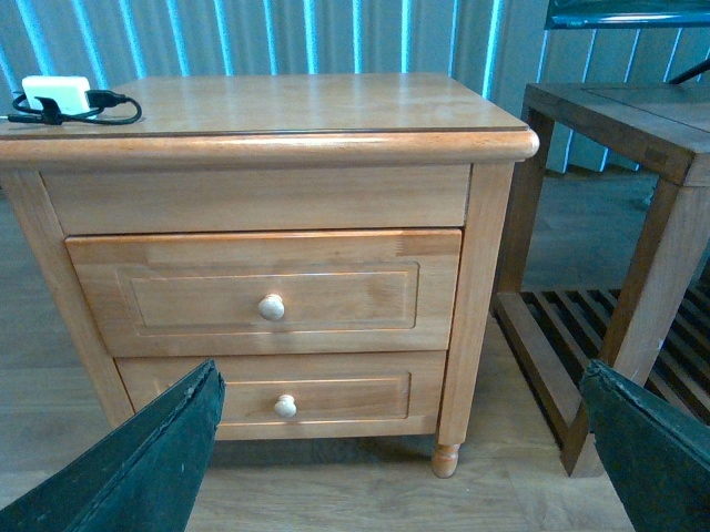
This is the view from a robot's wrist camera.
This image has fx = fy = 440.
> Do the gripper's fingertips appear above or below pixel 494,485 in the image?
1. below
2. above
2. above
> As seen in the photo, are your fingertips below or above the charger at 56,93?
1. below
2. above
1. below
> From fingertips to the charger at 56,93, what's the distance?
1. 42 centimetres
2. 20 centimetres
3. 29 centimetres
1. 42 centimetres
